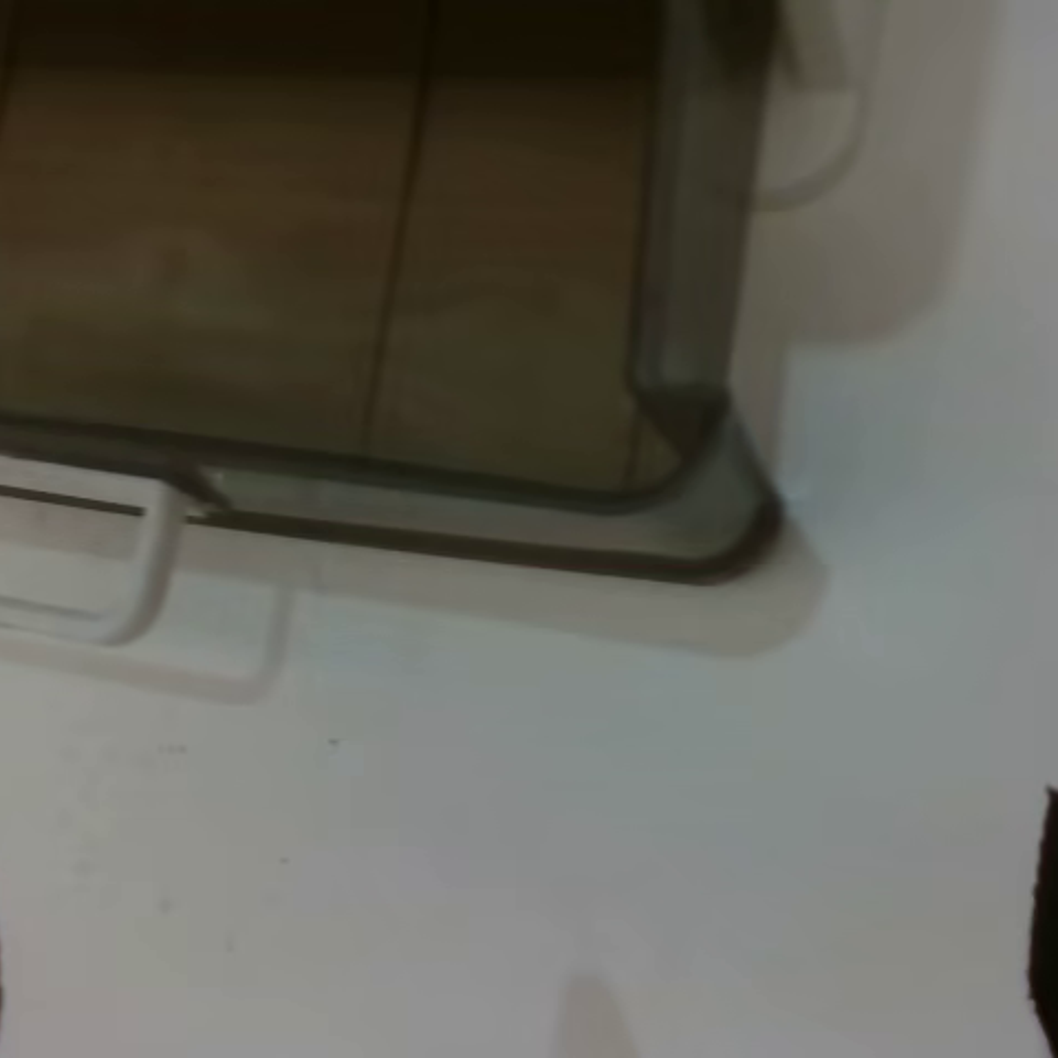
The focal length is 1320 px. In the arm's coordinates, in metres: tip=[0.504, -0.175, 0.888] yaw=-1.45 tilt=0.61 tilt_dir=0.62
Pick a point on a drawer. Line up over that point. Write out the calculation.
Drawer: at (318, 245)
Where the gripper would land: (750, 786)
Error right in the picture: about -0.106 m
Error up in the picture: about 0.137 m
Picture right, in the arm's axes = (cos(yaw), sin(yaw)) = (cos(-1.45), sin(-1.45)) = (0.121, -0.993)
Picture up, in the arm's axes = (-sin(yaw), cos(yaw)) = (0.993, 0.121)
Move = error right * picture right + error up * picture up = -0.106 * (0.121, -0.993) + 0.137 * (0.993, 0.121) = (0.123, 0.122) m
Goal = tip + move = (0.504, -0.175) + (0.123, 0.122) = (0.627, -0.053) m
Length of the move = sqrt(0.123^2 + 0.122^2) = 0.173 m
Already lined up (within 0.02 m)? 0.173 >= 0.02, so no
